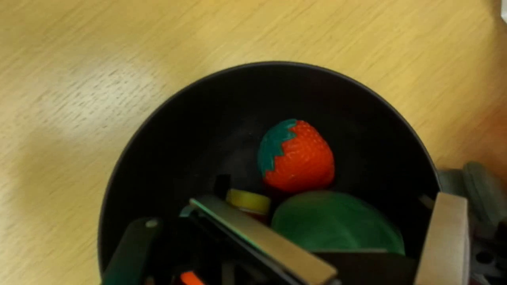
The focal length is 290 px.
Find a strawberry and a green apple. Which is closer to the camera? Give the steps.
Strawberry: pixel (300, 158), depth ~ 17.3 cm
Green apple: pixel (336, 219), depth ~ 14.3 cm
Depths: 14.3 < 17.3
Answer: green apple
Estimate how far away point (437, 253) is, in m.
0.083
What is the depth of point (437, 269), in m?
0.075
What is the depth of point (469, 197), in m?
0.188
